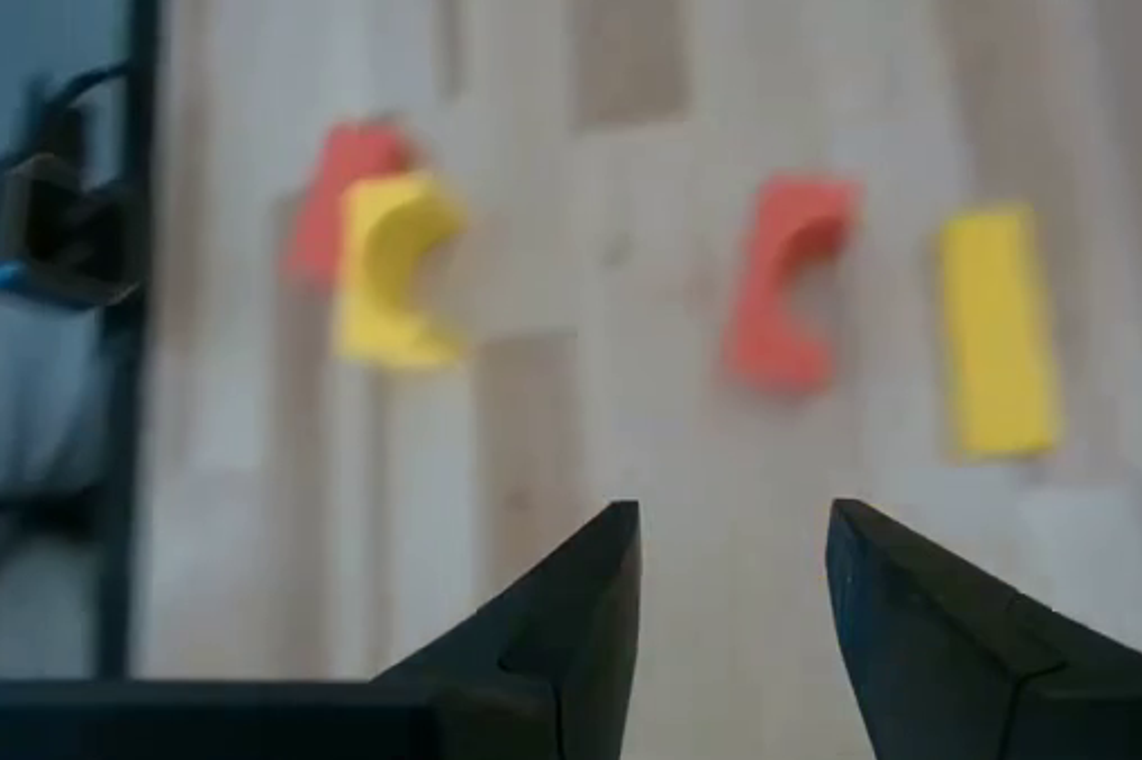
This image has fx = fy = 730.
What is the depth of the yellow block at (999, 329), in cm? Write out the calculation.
True size ≈ 7.6 cm
Opposite edges: (991, 209), (1008, 456)
Size in pixels = √((1008 - 991)² + (456 - 209)²) = 248 px
Distance = focal length · true size / size in pixels = 730 · 7.6 / 248 = 22.4 cm
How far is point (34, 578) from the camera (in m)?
0.283
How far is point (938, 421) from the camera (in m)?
0.229
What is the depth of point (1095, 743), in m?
0.048
